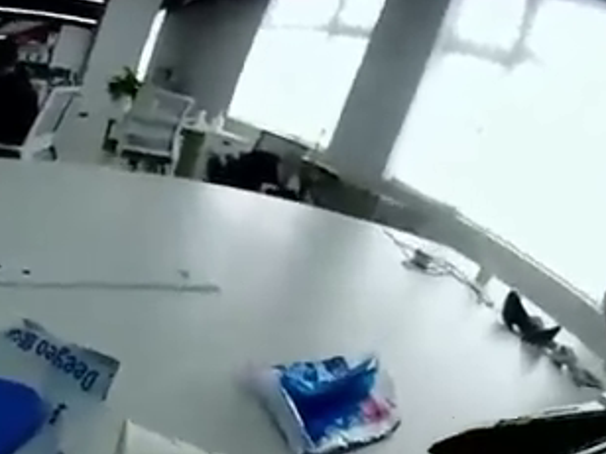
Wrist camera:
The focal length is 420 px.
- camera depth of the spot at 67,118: 242 cm
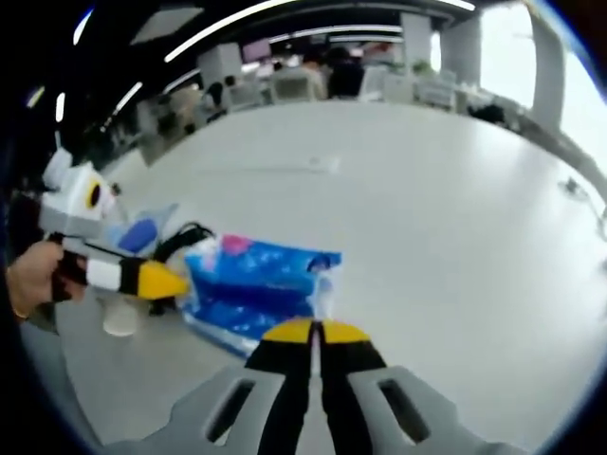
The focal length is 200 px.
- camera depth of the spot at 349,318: 15 cm
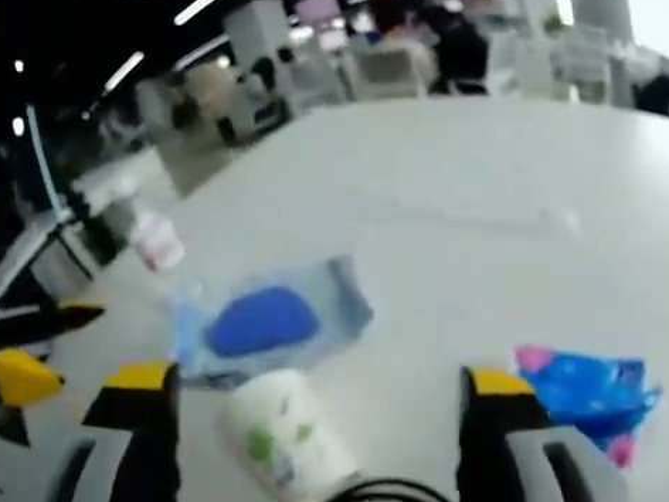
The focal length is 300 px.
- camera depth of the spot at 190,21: 344 cm
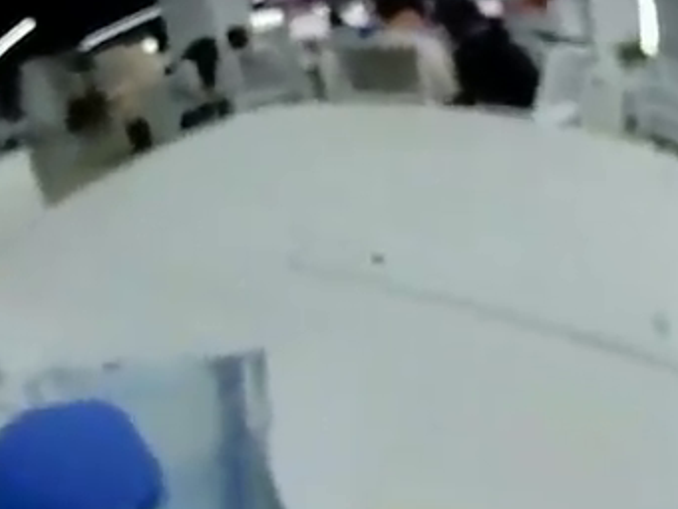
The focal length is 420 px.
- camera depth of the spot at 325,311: 24 cm
